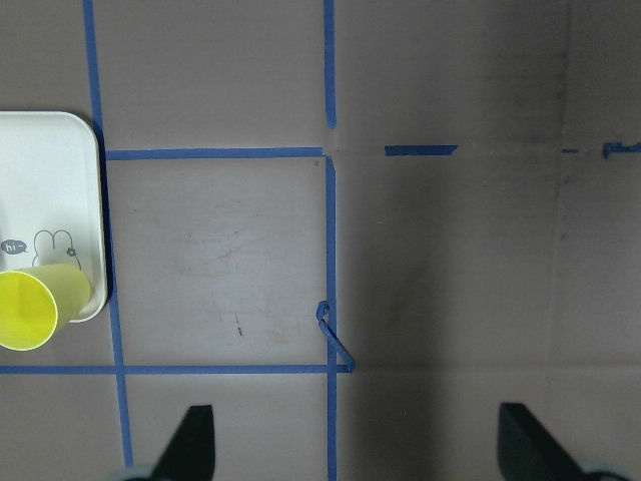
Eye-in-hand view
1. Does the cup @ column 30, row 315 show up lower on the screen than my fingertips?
No.
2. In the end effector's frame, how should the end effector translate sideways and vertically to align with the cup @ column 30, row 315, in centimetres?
You'd move 31 cm to the left and 5 cm down.
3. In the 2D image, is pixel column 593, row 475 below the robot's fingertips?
Yes.
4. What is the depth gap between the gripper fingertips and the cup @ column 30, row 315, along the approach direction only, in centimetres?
It's 31 cm.
